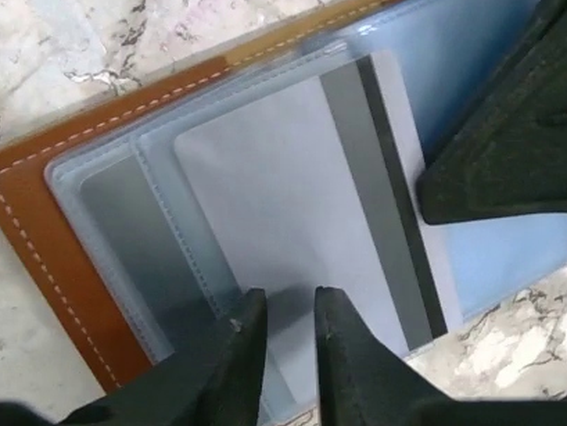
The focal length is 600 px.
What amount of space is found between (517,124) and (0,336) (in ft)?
0.412

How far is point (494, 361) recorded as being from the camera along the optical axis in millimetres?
207

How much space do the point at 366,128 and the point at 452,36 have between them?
0.114 feet

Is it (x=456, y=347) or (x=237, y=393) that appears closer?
(x=237, y=393)

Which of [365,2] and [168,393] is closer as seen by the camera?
[168,393]

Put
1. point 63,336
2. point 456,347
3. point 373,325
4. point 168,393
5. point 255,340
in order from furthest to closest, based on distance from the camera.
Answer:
point 456,347
point 373,325
point 63,336
point 255,340
point 168,393

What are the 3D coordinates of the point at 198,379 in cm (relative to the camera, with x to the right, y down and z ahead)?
(-1.2, 2.4, 8.8)

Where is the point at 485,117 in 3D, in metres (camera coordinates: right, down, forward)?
(0.045, -0.021, 0.132)

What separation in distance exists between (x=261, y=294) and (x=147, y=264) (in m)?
0.027

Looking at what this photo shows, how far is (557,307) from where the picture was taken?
0.699 feet

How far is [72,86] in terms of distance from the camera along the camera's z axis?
0.427 feet

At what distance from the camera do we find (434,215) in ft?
0.486

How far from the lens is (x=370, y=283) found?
0.526 feet

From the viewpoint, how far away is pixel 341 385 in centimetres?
8.4

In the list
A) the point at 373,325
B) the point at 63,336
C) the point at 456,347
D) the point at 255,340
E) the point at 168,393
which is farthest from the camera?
the point at 456,347

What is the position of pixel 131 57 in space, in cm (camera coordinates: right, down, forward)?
(-3.3, -3.4, 13.3)

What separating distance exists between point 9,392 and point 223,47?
0.094 m

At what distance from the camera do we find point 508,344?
0.208 m

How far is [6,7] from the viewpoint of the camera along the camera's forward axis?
12.1 centimetres

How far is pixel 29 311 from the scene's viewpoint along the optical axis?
0.140m

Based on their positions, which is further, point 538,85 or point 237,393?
point 538,85

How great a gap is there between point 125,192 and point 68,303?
0.094 feet

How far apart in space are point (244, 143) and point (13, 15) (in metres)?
0.053
